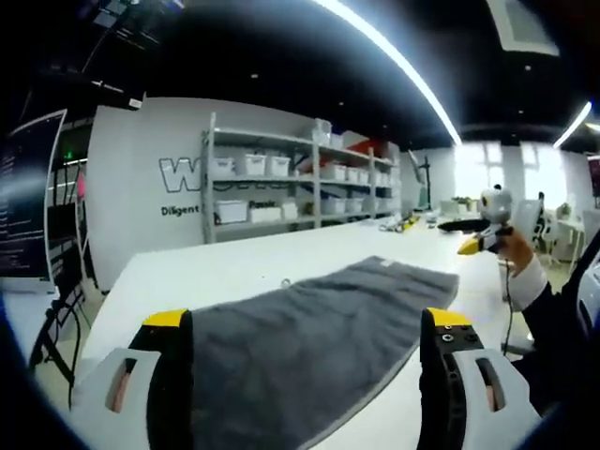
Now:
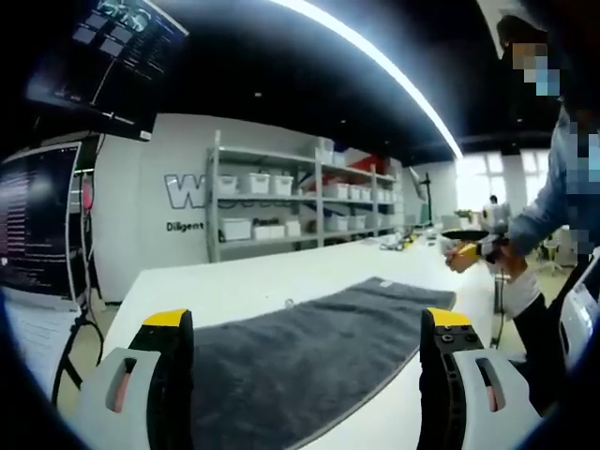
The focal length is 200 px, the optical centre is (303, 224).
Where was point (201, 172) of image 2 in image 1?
[196, 154]
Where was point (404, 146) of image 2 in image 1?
[403, 131]
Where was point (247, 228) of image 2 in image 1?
[243, 210]
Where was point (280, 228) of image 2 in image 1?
[277, 210]
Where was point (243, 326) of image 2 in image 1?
[237, 309]
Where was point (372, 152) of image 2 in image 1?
[370, 136]
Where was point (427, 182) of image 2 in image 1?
[426, 166]
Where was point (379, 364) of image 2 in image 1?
[385, 350]
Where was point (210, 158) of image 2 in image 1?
[205, 141]
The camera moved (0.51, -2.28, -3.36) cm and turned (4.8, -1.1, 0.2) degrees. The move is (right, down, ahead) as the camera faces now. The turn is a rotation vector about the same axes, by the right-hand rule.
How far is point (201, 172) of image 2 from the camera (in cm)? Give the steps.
Match in image 1: (196, 154)
Lens distortion: too large to triangulate
Estimated depth ≈ 275.3 cm
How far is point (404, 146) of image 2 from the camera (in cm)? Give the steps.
Match in image 1: (403, 131)
Lens distortion: too large to triangulate
Estimated depth ≈ 464.9 cm
